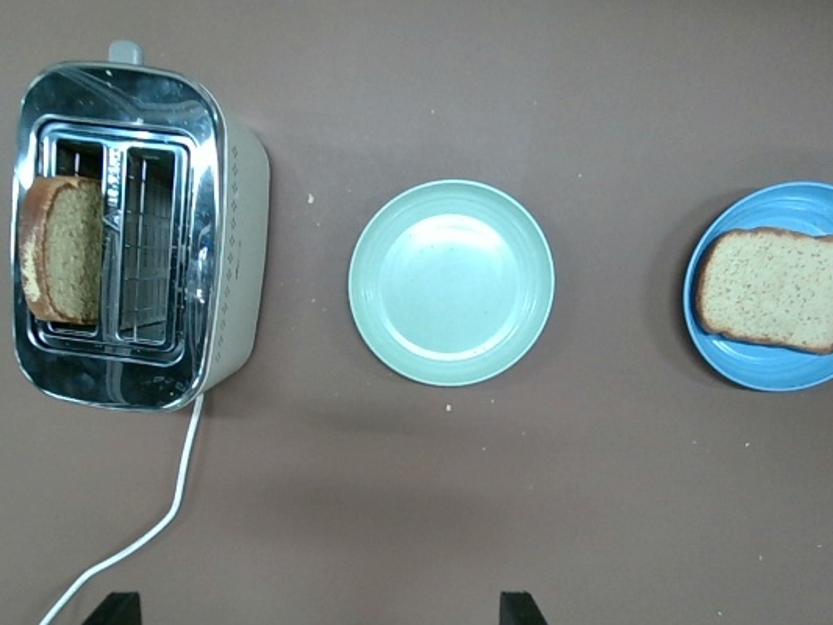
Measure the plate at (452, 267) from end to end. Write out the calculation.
Actual span ≈ 19.8 cm
Edges: (451, 180), (451, 385)
Span in the image = 385 - 180 = 205 px
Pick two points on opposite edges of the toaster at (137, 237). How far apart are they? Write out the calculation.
Actual span ≈ 24.2 cm
Edges: (129, 407), (147, 67)
Span in the image = √((147 - 129)² + (407 - 67)²) = 340 px
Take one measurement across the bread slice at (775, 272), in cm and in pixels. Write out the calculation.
Actual span ≈ 10.8 cm
Edges: (764, 345), (782, 230)
Span in the image = √((782 - 764)² + (345 - 230)²) = 116 px
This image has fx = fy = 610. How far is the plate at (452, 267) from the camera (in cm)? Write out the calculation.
Depth = focal length · actual span / span in the image = 610 · 19.8 / 205 = 58.9 cm
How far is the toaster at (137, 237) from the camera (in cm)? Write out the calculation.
Depth = focal length · actual span / span in the image = 610 · 24.2 / 340 = 43.4 cm
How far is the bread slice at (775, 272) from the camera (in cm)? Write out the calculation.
Depth = focal length · actual span / span in the image = 610 · 10.8 / 116 = 56.8 cm
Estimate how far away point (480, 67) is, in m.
0.57
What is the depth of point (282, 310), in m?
0.62
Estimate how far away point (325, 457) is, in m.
0.65
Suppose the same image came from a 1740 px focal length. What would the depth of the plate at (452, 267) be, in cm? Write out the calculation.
Depth = focal length · actual span / span in the image = 1740 · 19.8 / 205 = 168.1 cm
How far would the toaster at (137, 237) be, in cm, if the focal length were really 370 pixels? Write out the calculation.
Depth = focal length · actual span / span in the image = 370 · 24.2 / 340 = 26.3 cm
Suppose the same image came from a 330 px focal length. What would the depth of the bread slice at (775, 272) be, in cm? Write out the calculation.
Depth = focal length · actual span / span in the image = 330 · 10.8 / 116 = 30.7 cm
